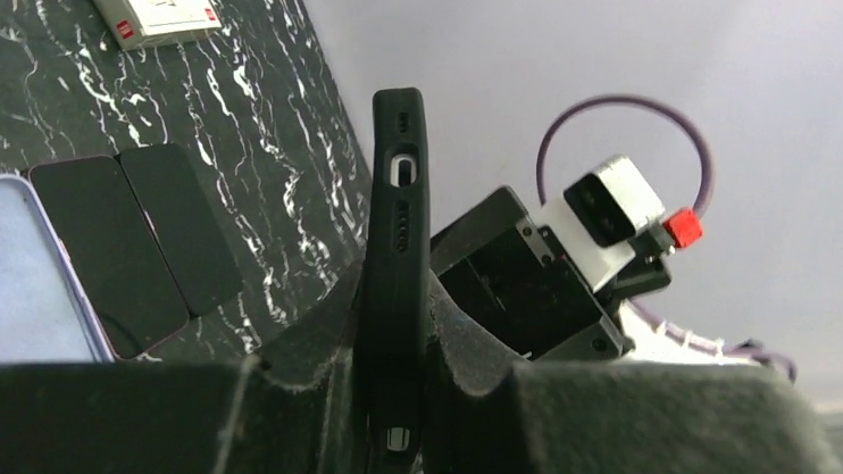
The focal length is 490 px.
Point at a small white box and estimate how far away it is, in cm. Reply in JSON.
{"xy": [156, 8], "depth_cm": 42.5}
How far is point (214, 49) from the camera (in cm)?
53.3
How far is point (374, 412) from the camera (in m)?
0.088
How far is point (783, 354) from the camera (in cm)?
70.4
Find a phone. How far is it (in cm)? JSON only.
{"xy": [82, 186], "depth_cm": 34.5}
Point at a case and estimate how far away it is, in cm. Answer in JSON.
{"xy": [13, 314], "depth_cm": 28.4}
